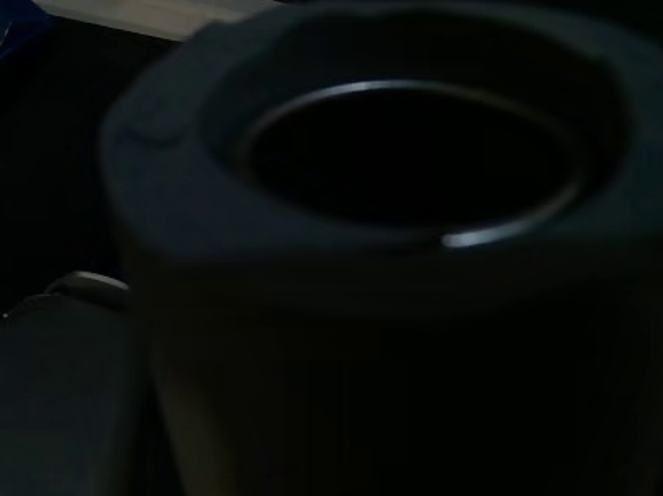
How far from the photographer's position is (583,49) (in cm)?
7.7

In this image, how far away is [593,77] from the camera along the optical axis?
77 millimetres

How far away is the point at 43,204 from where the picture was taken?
0.459m

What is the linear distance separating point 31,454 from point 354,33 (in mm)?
93

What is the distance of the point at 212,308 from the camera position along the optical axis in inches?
2.46

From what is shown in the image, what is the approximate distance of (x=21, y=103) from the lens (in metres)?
0.449

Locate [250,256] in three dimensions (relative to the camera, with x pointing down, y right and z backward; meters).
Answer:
(0.001, -0.007, -0.061)

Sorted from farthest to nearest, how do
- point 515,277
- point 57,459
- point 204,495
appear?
point 57,459
point 204,495
point 515,277

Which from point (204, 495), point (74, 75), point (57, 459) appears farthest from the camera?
point (74, 75)

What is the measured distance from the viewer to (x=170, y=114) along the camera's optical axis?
0.076 m

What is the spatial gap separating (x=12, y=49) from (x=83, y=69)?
50 millimetres

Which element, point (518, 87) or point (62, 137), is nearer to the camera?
point (518, 87)

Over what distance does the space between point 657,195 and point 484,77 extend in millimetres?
27

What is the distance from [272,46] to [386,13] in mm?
15

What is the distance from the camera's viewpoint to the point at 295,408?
62mm

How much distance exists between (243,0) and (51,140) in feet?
0.566

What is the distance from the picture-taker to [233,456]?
70 mm

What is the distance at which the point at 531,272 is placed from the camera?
5.7 cm

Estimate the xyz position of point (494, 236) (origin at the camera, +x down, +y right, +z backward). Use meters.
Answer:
(-0.001, 0.015, -0.063)

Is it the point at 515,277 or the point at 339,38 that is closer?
the point at 515,277

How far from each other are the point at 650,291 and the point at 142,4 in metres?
0.461

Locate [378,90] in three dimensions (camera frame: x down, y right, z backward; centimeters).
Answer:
(-2.0, 0.6, -8.4)
